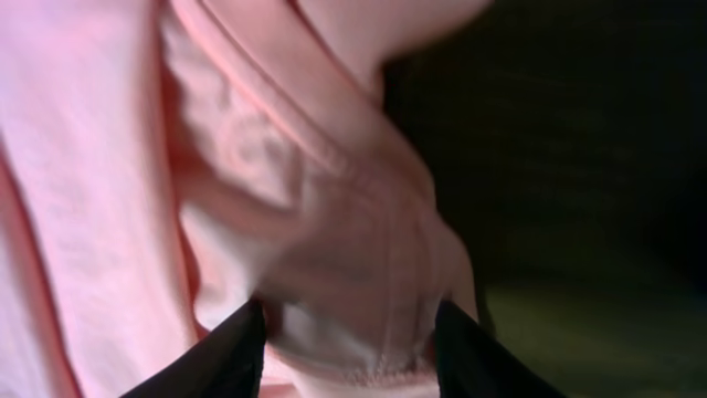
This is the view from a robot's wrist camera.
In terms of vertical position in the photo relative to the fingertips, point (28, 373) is further down.
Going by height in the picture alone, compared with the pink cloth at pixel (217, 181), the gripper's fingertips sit lower.
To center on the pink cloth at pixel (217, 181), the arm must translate left.
